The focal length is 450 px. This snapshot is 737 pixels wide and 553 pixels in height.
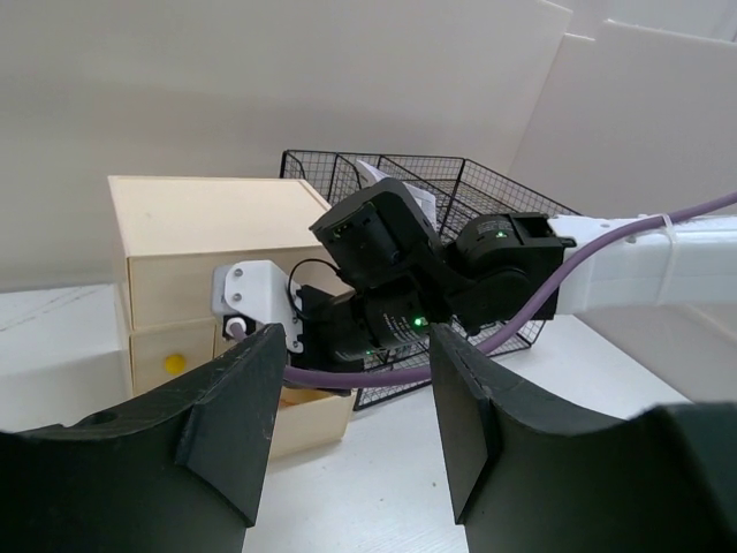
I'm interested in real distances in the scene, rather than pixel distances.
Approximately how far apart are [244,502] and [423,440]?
0.510m

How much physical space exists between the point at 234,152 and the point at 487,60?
1.698 feet

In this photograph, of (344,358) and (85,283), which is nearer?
(344,358)

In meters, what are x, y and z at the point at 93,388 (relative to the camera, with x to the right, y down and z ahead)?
(-0.328, 0.125, 0.526)

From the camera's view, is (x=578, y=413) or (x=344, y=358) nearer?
(x=578, y=413)

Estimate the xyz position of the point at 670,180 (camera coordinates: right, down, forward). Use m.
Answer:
(0.528, -0.181, 0.787)

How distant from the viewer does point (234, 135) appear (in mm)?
698

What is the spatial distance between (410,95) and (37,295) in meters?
0.680

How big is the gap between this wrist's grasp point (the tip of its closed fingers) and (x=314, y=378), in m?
0.162

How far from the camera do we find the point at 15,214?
0.605m

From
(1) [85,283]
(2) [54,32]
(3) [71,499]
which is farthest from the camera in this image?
(1) [85,283]

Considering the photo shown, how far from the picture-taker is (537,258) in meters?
0.289

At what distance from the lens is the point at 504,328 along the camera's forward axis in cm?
29.2

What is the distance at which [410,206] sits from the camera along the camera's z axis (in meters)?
0.297

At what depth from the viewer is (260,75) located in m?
0.669

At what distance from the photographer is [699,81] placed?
73.8cm

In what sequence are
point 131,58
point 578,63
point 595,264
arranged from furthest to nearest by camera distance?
1. point 578,63
2. point 131,58
3. point 595,264

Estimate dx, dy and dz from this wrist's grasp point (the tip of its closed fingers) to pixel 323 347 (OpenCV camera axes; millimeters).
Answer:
(-33, 35, 207)

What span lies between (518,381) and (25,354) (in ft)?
2.116

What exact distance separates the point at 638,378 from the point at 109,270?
93.3cm

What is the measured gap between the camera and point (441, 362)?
4.72 inches

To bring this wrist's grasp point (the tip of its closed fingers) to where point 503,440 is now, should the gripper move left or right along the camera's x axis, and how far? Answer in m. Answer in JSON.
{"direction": "right", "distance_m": 0.025}

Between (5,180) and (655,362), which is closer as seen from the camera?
(5,180)

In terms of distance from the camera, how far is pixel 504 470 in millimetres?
65

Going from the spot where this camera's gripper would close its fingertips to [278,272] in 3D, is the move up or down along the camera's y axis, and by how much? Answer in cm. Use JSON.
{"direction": "up", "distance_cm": 2.4}

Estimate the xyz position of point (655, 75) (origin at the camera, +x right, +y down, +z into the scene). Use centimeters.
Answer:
(50.4, -36.7, 79.0)

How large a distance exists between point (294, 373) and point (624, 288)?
9.07 inches
